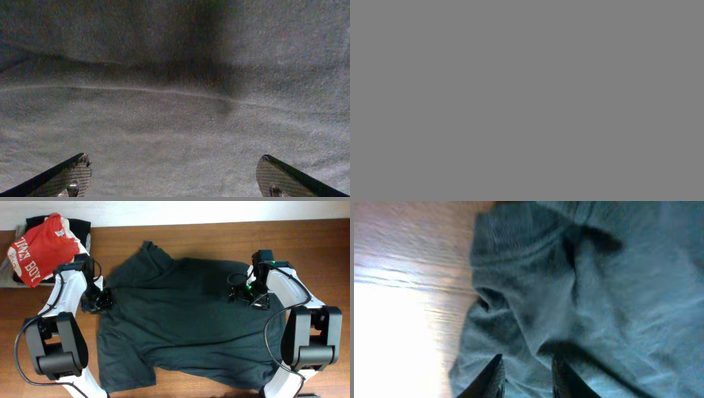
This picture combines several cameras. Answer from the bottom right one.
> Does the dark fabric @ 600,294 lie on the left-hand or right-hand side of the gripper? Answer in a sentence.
In the photo, the dark fabric @ 600,294 is found to the right of the gripper.
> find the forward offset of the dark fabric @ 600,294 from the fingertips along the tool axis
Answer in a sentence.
Projected onto the approach axis, the distance from the fingertips to the dark fabric @ 600,294 comes to 0.050 m.
